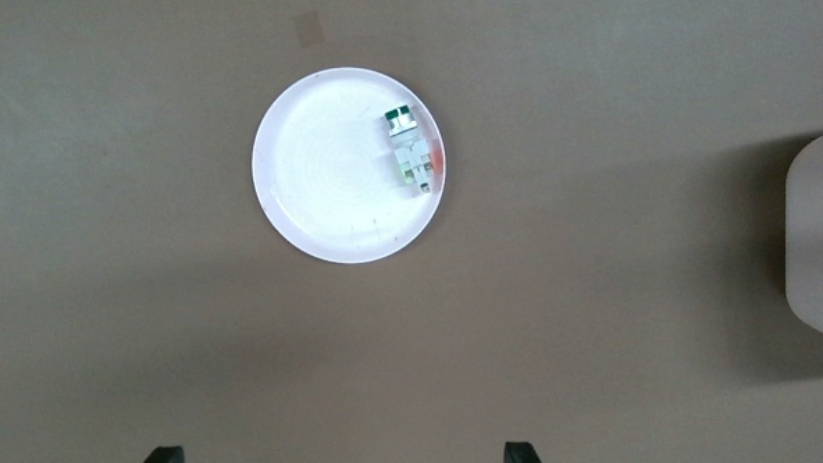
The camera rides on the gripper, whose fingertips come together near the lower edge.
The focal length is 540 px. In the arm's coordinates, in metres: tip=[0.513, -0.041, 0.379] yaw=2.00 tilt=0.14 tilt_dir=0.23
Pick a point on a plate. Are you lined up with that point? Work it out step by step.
Plate: pixel (332, 191)
Going straight down, the gripper lands at: (382, 229)
Error right in the image ≈ -0.048 m
Error up in the image ≈ 0.040 m
Image right, in the arm's axes = (cos(yaw), sin(yaw)) = (cos(2.00), sin(2.00)) = (-0.416, 0.909)
Image up, in the arm's axes = (-sin(yaw), cos(yaw)) = (-0.909, -0.416)
Move = error right × image right + error up × image up = -0.048 × (-0.416, 0.909) + 0.040 × (-0.909, -0.416) = (-0.016, -0.060) m
Target = tip + move = (0.513, -0.041) + (-0.016, -0.060) = (0.497, -0.101) m
Distance to move = √((-0.016)² + (-0.060)²) = 0.062 m
Lined up (within 0.02 m)? 0.062 ≥ 0.02, so no
